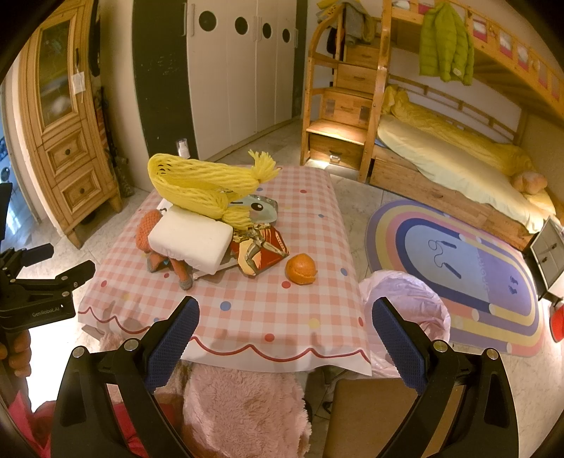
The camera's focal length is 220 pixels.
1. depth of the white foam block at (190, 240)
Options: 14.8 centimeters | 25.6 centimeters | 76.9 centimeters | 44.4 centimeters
25.6 centimeters
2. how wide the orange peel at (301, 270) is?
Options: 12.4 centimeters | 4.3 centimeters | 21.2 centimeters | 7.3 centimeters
4.3 centimeters
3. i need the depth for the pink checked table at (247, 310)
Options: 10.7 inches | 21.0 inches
10.7 inches
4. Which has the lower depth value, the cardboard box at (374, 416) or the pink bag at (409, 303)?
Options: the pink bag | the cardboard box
the cardboard box
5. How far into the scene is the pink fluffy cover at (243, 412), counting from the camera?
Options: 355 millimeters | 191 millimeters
191 millimeters
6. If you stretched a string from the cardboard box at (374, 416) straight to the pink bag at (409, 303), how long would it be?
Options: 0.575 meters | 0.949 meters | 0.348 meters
0.348 meters
